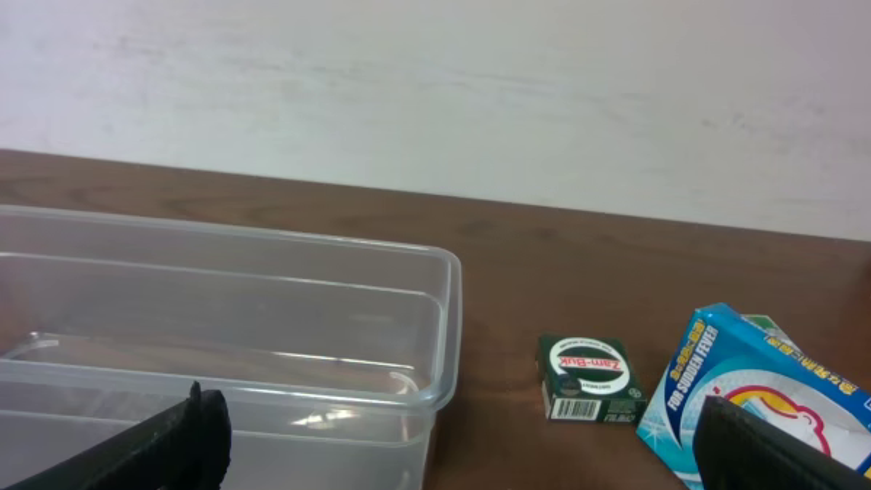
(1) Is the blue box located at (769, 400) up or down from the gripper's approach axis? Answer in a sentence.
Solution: To aim directly at the blue box located at (769, 400), the end effector must shift, in its own frame, down.
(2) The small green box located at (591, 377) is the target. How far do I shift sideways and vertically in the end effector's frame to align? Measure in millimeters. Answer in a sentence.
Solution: In the gripper's frame, pointing the fingers straight at the small green box located at (591, 377) calls for a shift of 87mm to the right and 135mm down.
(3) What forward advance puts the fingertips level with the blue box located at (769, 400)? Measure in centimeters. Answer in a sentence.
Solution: The fingertips would draw level with the blue box located at (769, 400) after a forward move of 11.6cm.
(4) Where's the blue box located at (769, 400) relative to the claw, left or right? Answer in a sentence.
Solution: To line up with the blue box located at (769, 400), the gripper must shift right.
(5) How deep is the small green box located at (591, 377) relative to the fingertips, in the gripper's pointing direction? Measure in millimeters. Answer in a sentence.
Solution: The small green box located at (591, 377) lies ahead of the gripper tips, along the gripper axis, by 187mm.
